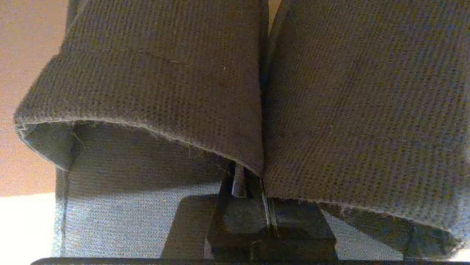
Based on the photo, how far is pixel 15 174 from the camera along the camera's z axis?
137 mm

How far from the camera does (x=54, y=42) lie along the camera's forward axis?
5.69 inches

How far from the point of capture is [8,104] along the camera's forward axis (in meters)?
0.142

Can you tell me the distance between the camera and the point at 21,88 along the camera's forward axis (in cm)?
14.2

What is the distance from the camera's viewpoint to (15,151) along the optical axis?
0.138 m

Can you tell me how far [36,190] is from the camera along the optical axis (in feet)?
0.443

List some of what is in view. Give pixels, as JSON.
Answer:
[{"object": "lighter grey-blue insole", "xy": [121, 223]}]

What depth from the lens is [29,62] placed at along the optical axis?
142mm

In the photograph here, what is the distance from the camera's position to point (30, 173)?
0.137 meters
